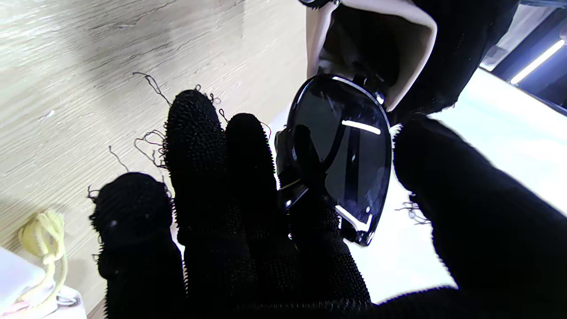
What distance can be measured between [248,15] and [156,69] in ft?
0.486

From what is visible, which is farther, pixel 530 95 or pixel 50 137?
pixel 530 95

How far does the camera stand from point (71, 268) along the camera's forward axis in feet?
0.868

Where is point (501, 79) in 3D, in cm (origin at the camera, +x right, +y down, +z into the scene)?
(83.7, -29.9, 89.9)

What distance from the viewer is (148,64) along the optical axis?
220 mm

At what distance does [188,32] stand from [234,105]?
0.160 meters

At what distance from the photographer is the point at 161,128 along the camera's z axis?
0.923ft

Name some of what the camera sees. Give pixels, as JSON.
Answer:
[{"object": "dark glasses", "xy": [343, 154]}]

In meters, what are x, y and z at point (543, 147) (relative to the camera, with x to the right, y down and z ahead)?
(0.812, -0.035, 0.729)

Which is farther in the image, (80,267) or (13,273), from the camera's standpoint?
(80,267)

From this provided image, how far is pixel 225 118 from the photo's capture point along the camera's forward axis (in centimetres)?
39.4

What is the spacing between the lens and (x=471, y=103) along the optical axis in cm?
83.5

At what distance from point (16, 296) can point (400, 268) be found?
0.519m

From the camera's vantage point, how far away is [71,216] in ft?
0.762

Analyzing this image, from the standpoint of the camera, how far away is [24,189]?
7.14 inches

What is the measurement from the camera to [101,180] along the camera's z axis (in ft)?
0.794

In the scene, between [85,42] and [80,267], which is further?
[80,267]

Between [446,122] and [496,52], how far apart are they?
263.2 centimetres
